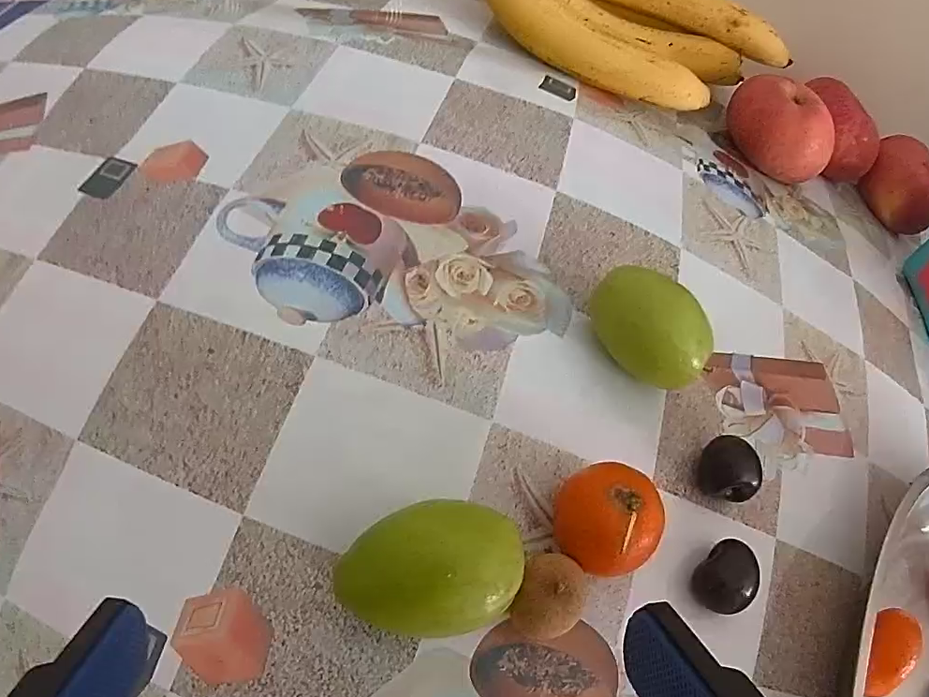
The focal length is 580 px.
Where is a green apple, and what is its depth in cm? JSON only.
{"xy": [441, 567], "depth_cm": 14.7}
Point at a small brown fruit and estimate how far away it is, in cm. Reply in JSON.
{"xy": [555, 587], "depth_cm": 15.8}
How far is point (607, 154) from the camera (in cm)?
25.4
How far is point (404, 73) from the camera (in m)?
0.26
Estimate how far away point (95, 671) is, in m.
0.08
